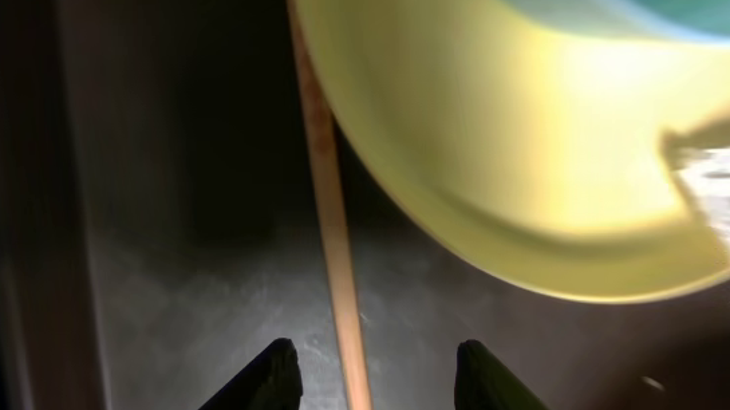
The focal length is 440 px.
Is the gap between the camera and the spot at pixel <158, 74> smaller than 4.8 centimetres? No.
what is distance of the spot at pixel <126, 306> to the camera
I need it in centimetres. Roughly 12.1 centimetres.
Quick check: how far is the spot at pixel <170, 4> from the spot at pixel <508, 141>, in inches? Roughly 3.9 inches.
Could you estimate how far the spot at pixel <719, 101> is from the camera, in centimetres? Roughly 13.5 centimetres.
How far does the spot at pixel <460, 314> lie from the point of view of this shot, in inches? Roughly 5.4 inches.
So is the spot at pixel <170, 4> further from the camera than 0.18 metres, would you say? No.
